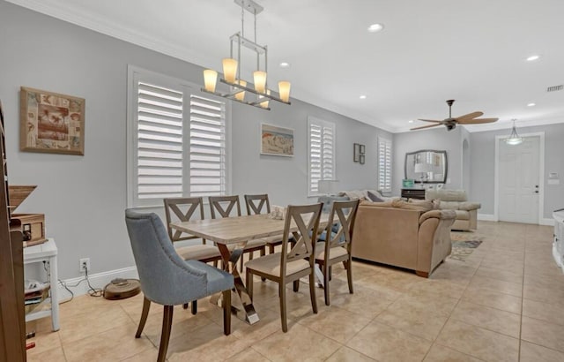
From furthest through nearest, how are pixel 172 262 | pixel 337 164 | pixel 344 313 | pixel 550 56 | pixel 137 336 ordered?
pixel 337 164 → pixel 550 56 → pixel 344 313 → pixel 137 336 → pixel 172 262

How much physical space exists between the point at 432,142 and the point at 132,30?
7545 mm

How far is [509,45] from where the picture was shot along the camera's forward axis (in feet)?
10.7

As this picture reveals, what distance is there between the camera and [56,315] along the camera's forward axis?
2.16m

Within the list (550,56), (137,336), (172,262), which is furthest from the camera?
(550,56)

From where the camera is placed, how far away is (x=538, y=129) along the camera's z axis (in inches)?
284

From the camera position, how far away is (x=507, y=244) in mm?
5070

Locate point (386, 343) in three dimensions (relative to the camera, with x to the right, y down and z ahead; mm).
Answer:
(740, 1152, 2006)

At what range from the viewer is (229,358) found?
6.03ft

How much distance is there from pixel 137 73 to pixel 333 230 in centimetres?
319

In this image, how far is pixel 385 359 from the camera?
183 cm

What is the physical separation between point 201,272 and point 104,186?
1.71 meters

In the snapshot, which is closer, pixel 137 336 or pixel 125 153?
pixel 137 336

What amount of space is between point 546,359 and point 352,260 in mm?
2368

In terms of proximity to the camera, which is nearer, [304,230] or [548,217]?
[304,230]

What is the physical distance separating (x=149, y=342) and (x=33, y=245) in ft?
3.87

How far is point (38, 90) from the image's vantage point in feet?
8.15

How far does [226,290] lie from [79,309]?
1.47 meters

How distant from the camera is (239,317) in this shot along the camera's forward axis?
2352 millimetres

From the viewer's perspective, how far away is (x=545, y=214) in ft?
23.2

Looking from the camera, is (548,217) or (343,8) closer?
(343,8)

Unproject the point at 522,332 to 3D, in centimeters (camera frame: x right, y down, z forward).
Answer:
(182, 114, 214)

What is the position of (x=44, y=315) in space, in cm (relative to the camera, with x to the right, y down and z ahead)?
(-176, 100, 210)
